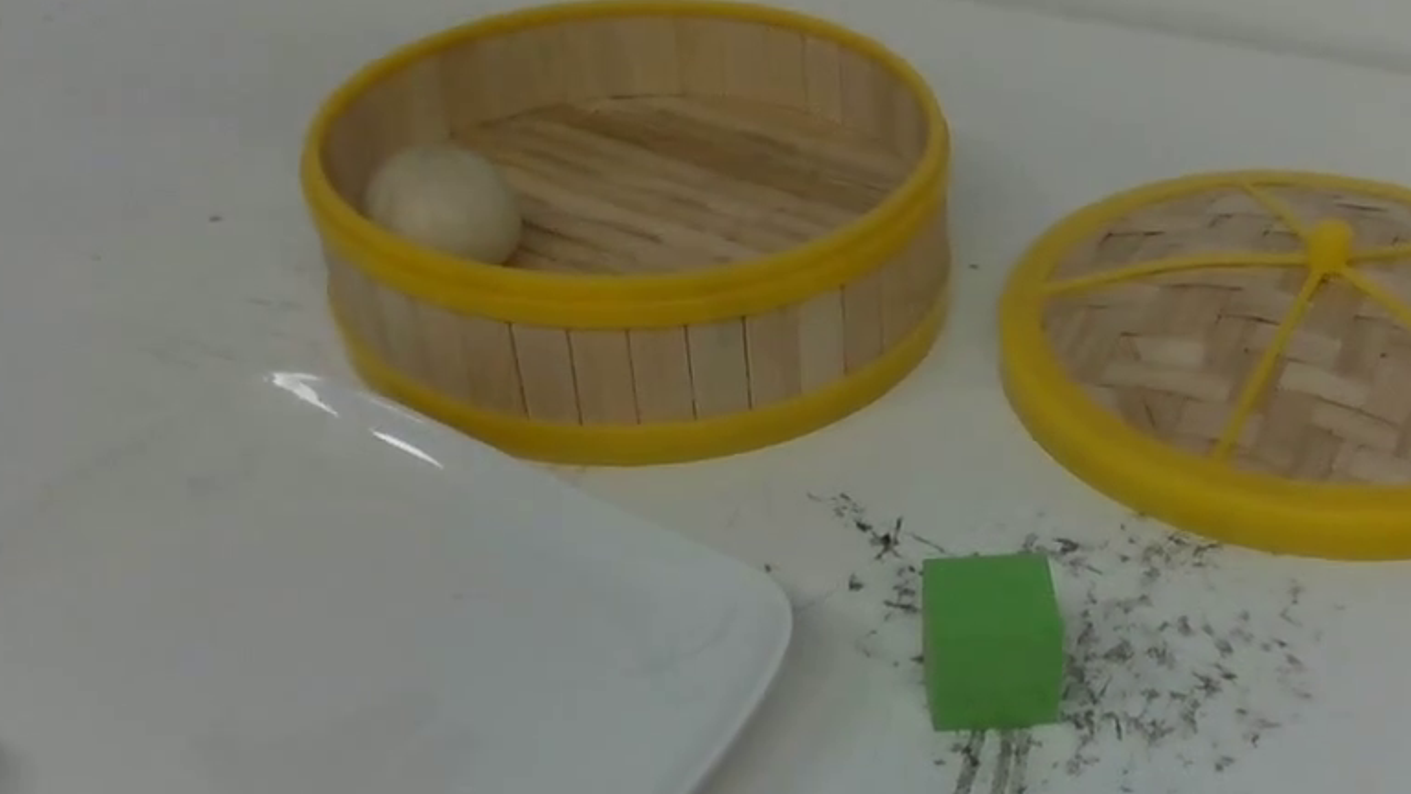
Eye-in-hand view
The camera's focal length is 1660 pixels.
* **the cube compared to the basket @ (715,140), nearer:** The cube
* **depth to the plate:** 18 inches
